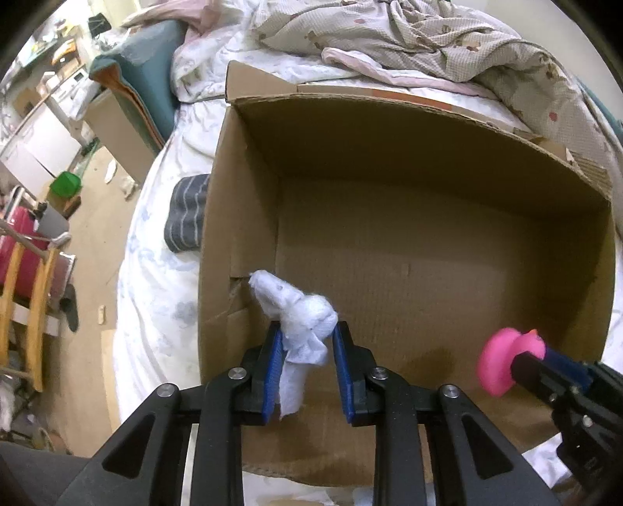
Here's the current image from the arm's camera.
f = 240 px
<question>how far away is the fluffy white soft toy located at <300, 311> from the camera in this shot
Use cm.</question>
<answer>10.7 centimetres</answer>
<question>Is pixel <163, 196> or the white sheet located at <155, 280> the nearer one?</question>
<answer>the white sheet located at <155, 280></answer>
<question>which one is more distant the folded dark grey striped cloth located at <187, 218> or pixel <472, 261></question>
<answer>the folded dark grey striped cloth located at <187, 218></answer>
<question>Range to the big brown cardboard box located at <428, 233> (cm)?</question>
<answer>17.6 centimetres</answer>
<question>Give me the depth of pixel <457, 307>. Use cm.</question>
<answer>17.1 centimetres</answer>
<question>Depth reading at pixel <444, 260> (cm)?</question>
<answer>17.4 centimetres</answer>
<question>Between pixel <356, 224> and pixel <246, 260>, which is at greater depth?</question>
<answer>pixel <356, 224></answer>
